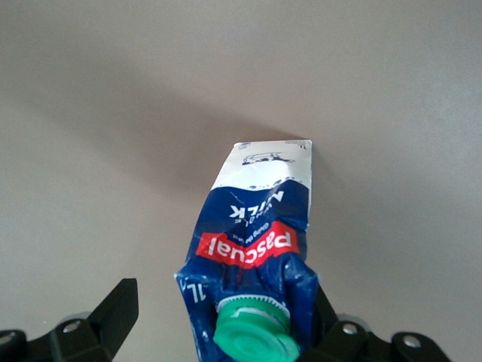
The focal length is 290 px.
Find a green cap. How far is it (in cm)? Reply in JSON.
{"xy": [251, 333], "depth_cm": 11.0}
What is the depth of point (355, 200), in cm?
28.9
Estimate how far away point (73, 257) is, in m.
0.381
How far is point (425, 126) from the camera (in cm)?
25.0
